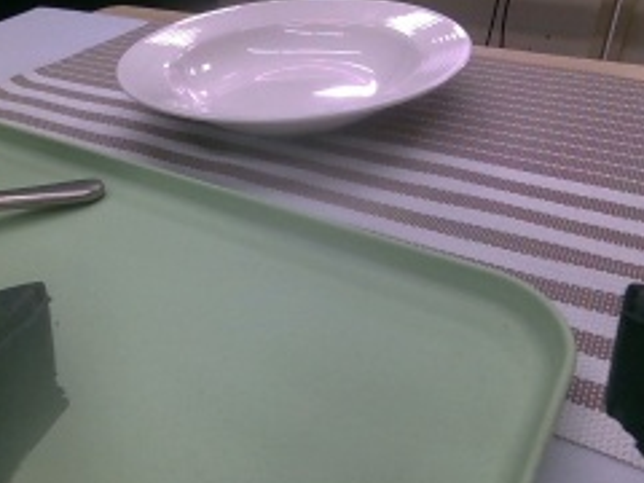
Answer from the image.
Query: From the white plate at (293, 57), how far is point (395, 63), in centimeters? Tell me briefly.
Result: About 7.6 cm apart.
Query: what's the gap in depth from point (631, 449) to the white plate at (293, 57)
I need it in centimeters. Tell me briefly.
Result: 24.2 cm behind.
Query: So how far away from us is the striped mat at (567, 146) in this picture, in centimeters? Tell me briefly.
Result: Somewhere near 31.4 cm.
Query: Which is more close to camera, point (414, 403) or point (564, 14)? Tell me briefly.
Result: Closer: point (414, 403)
